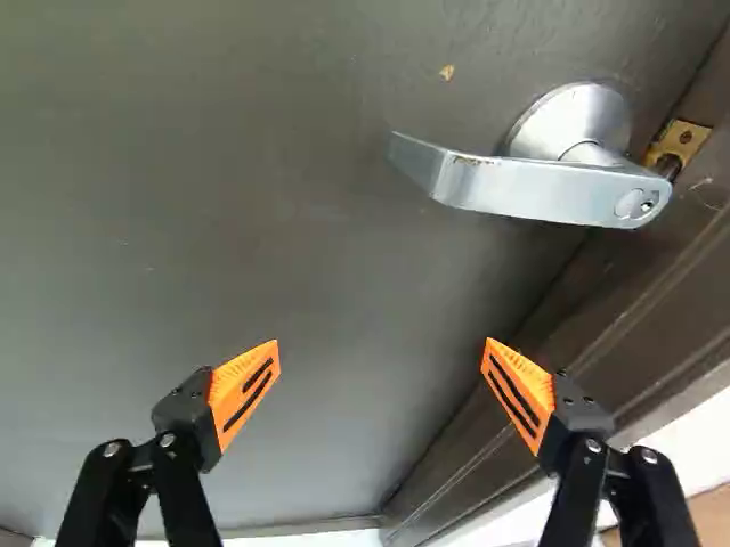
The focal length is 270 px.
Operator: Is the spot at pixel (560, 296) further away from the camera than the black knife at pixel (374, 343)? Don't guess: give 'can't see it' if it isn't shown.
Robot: can't see it
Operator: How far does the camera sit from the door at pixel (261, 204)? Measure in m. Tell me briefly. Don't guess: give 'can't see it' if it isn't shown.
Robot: Along the camera's viewing axis, the door at pixel (261, 204) is 0.148 m out.
